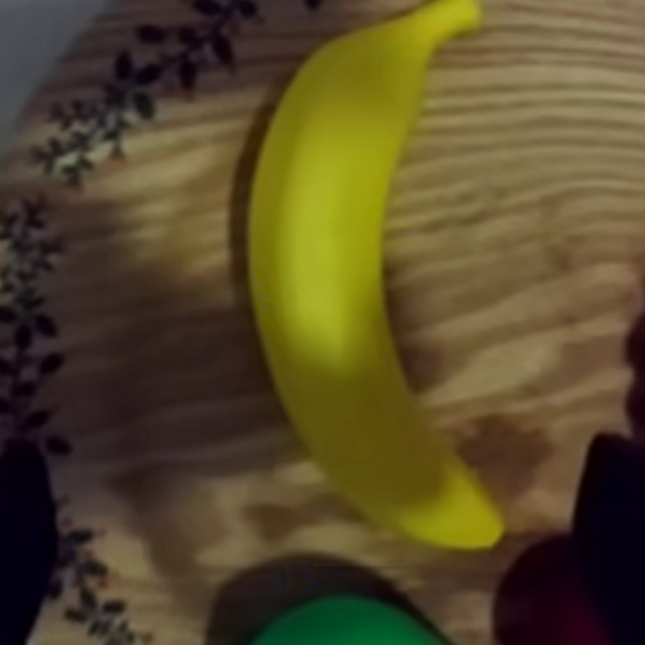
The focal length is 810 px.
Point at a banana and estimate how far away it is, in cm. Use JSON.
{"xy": [347, 322], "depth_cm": 19.2}
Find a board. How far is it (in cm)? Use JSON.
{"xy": [546, 237], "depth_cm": 23.6}
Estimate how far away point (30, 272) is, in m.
0.21
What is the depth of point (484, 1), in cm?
21.6
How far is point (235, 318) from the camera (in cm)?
22.6
